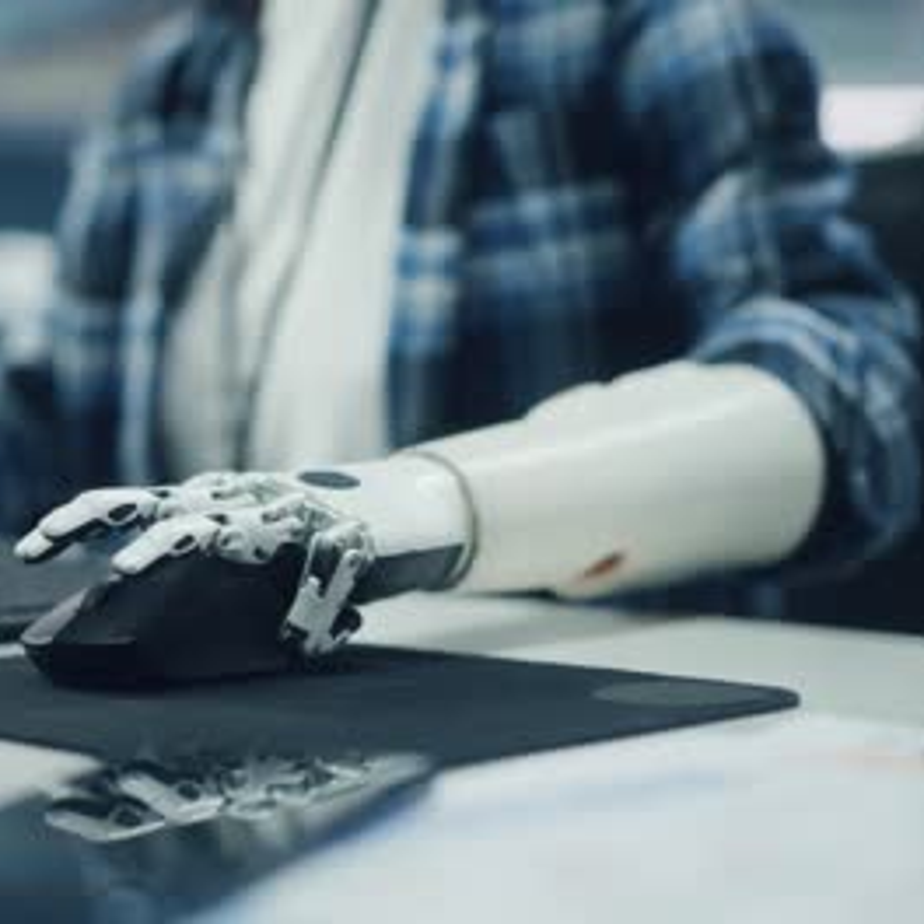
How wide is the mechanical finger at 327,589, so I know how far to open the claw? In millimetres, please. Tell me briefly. In reality, the mechanical finger at 327,589 is 17 mm wide.
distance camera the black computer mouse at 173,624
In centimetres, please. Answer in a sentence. The distance from the camera to the black computer mouse at 173,624 is 90.5 cm.
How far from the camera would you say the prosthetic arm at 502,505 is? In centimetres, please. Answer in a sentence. The prosthetic arm at 502,505 has a depth from the camera of 105.5 cm.
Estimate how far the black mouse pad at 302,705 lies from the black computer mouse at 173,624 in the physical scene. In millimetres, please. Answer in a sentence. Between the black computer mouse at 173,624 and the black mouse pad at 302,705, the distance is 53 mm.
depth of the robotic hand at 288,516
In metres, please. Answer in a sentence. In this image, the depth of the robotic hand at 288,516 is roughly 0.919 m.
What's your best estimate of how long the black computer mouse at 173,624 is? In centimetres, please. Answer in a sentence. Judging from the image, the black computer mouse at 173,624 is about 10.7 cm long.
